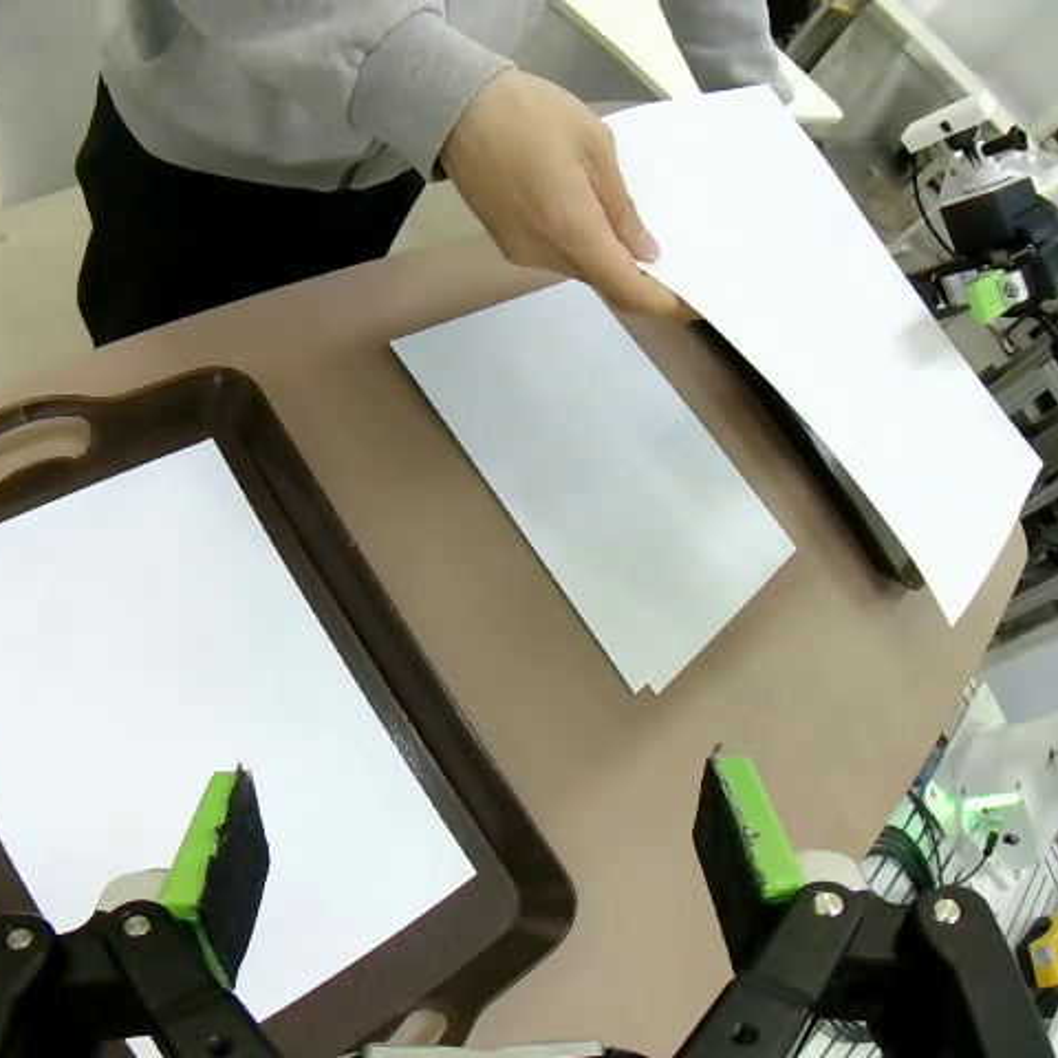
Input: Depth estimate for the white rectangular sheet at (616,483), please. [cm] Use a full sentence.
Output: The z-distance from the camera to the white rectangular sheet at (616,483) is 57.7cm.
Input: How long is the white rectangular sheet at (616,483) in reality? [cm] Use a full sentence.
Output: Physically, the white rectangular sheet at (616,483) is about 30.0cm in length.
